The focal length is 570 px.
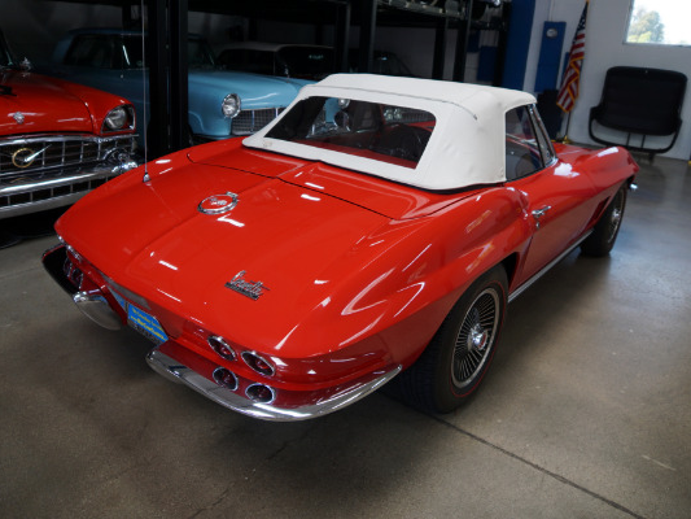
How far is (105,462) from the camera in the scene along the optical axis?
1823 millimetres

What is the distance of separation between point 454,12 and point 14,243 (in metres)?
5.96

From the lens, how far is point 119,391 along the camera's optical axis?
7.21 feet

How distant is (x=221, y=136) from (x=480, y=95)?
269cm

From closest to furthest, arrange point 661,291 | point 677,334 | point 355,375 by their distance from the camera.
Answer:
point 355,375
point 677,334
point 661,291

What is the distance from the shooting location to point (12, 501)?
5.41 ft

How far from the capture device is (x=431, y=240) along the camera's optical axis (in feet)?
5.95

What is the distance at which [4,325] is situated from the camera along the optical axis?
260 centimetres

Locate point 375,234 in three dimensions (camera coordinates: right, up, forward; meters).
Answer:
(0.10, 0.08, 1.84)

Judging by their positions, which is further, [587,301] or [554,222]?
[587,301]

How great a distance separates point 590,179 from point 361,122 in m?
1.36

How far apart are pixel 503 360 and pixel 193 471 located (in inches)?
57.8

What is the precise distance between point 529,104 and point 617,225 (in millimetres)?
1686

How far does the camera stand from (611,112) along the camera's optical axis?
9.09 metres

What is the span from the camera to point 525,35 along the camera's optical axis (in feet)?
33.3

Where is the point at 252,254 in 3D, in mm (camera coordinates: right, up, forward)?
(-293, 14, 1775)

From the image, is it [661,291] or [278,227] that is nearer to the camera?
[278,227]

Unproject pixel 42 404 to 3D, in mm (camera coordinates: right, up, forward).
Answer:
(-1128, -537, 2087)

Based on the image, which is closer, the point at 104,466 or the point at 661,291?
the point at 104,466

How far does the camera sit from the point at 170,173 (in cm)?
250

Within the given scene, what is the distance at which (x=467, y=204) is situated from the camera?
2043 millimetres

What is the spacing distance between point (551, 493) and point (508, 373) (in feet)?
2.41

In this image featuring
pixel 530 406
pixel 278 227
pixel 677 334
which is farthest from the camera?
pixel 677 334
